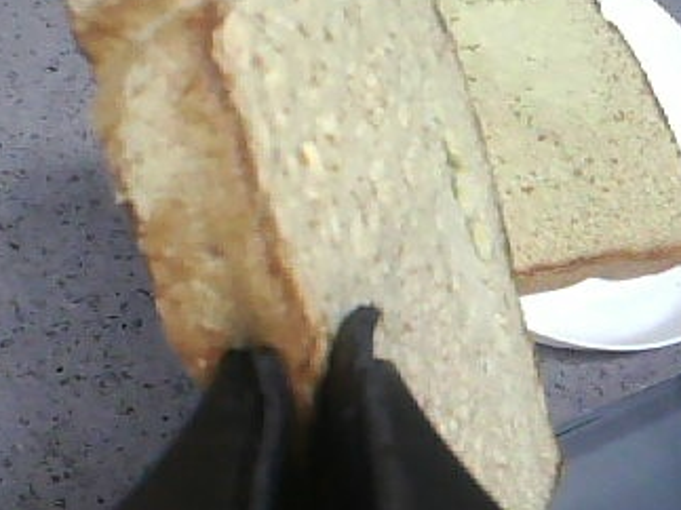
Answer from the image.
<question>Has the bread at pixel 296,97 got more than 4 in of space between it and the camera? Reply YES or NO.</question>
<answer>YES</answer>
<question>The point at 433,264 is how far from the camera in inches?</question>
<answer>6.7</answer>
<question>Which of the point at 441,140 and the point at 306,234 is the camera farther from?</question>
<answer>point at 441,140</answer>
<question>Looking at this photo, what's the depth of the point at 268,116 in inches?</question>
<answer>4.8</answer>
